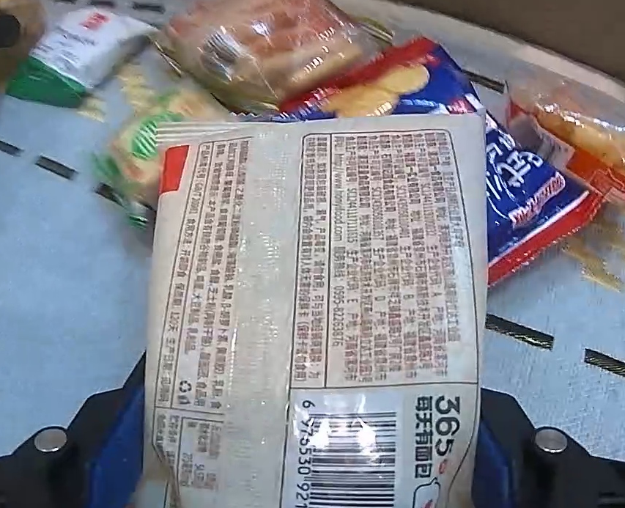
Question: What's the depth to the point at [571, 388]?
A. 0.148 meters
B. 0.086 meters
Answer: A.

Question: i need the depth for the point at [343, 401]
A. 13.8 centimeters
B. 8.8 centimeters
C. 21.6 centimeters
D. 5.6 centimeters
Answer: B.

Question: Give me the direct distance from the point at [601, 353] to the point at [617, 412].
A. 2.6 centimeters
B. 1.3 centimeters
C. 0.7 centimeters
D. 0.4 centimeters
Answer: A.

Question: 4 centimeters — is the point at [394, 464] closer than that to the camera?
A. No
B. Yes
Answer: A.

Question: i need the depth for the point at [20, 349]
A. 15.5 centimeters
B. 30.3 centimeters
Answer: A.

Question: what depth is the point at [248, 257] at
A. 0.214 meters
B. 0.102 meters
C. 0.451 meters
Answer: B.

